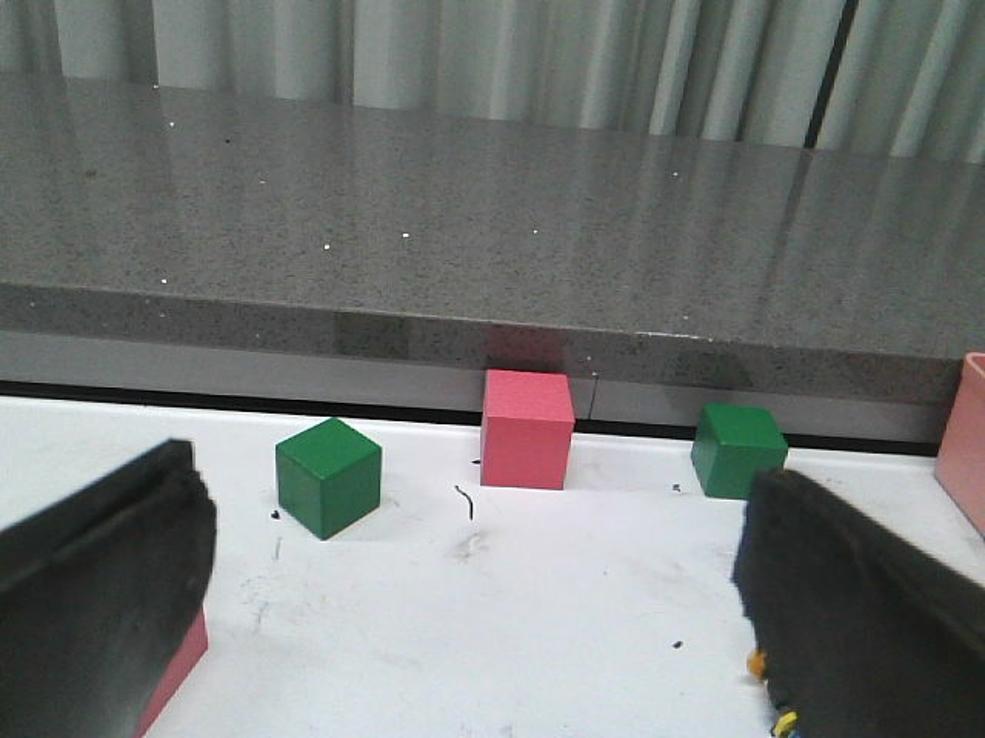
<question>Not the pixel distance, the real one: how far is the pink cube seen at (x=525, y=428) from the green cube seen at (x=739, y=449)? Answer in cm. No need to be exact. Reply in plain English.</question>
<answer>Straight-line distance, the pink cube seen at (x=525, y=428) to the green cube seen at (x=739, y=449): 15 centimetres.</answer>
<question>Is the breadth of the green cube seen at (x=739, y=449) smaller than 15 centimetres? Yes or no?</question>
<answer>Yes.</answer>
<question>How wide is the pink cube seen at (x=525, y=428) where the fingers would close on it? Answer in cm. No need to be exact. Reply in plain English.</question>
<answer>To fit around the pink cube seen at (x=525, y=428), the fingers should spread 6 centimetres.</answer>
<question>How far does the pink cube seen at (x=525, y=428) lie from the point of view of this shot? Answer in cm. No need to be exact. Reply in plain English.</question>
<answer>Along the camera's viewing axis, the pink cube seen at (x=525, y=428) is 50 centimetres out.</answer>
